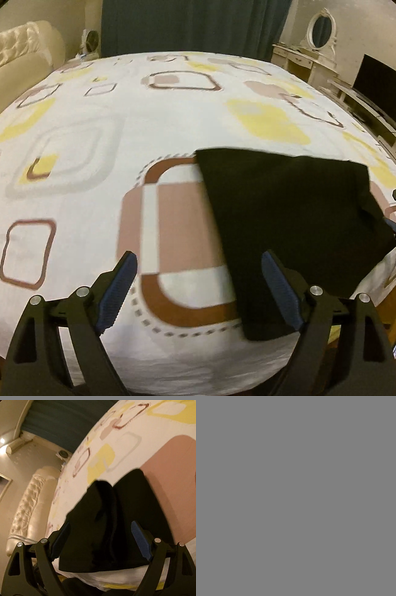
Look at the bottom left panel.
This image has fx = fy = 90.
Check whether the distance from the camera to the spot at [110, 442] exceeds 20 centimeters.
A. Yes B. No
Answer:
A
